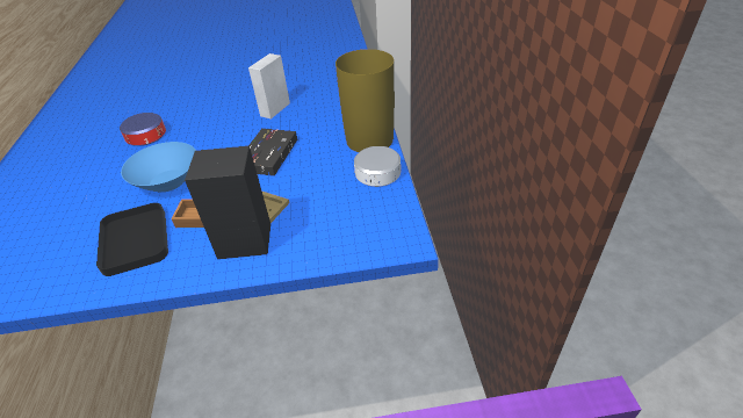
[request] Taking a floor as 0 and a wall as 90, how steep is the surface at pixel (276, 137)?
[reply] approx. 0 degrees
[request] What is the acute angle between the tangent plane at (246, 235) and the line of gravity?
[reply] approx. 0 degrees
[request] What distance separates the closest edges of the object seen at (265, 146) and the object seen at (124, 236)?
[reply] approx. 15.0 centimeters
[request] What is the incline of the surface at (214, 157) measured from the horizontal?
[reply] approx. 0 degrees
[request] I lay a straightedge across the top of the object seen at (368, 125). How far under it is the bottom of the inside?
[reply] approx. 16.2 centimeters
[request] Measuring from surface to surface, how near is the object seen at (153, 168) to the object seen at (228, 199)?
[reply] approx. 12.7 centimeters
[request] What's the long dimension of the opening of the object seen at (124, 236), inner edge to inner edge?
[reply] approx. 13.0 centimeters
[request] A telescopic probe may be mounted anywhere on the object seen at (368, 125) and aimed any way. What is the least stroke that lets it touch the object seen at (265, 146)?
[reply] approx. 10.0 centimeters
